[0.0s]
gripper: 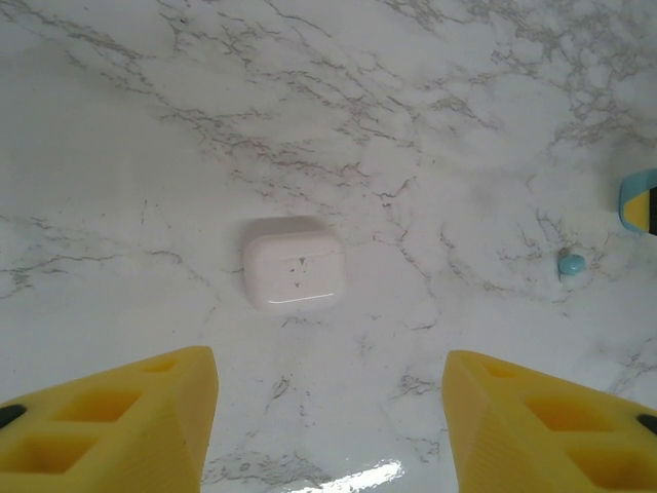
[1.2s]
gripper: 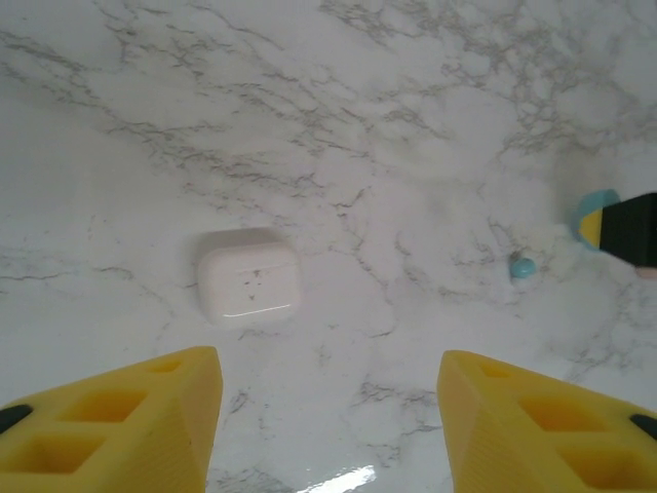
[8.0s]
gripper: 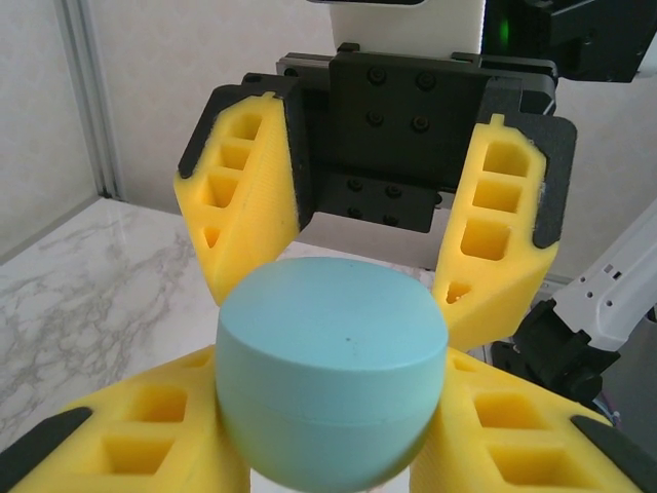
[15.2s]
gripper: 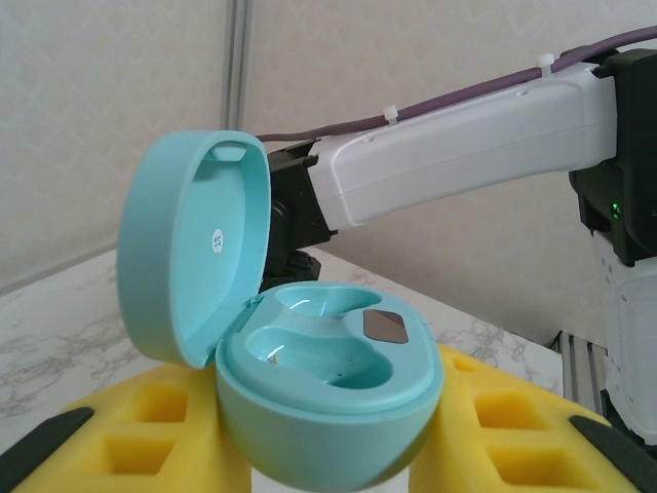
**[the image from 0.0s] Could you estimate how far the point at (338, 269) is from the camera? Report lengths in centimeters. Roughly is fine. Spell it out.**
Twenty-three centimetres

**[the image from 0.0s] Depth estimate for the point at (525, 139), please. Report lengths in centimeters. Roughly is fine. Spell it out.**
Thirty-three centimetres

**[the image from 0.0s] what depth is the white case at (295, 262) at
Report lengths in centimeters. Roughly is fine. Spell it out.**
Twenty-two centimetres

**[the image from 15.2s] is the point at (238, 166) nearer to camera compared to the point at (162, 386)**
No

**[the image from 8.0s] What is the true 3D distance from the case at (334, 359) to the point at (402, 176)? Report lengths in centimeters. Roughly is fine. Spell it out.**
Twelve centimetres

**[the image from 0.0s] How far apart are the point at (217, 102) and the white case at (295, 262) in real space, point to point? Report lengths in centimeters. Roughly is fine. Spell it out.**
Ten centimetres

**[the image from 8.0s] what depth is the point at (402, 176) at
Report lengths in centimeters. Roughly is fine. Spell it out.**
Sixteen centimetres

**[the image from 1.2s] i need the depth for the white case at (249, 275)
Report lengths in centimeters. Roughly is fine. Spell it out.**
Twenty-two centimetres

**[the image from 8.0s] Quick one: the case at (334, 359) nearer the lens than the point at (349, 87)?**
Yes

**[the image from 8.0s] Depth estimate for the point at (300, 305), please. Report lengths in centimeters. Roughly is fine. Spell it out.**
Seven centimetres

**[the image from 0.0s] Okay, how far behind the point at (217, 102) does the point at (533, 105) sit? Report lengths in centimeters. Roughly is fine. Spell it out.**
Eleven centimetres

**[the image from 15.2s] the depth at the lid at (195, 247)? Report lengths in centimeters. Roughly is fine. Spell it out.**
Nine centimetres

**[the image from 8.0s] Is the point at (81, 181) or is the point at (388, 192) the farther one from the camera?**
The point at (81, 181)

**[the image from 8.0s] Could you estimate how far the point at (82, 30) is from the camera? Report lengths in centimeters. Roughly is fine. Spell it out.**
Sixty-four centimetres

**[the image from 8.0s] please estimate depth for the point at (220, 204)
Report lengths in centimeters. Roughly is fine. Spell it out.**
Twelve centimetres

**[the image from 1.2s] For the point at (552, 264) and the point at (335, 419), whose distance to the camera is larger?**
The point at (552, 264)

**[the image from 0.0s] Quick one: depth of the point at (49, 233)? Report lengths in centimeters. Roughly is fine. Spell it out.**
Nineteen centimetres

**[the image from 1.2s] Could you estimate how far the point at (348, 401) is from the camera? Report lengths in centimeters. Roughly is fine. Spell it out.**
Twenty-six centimetres

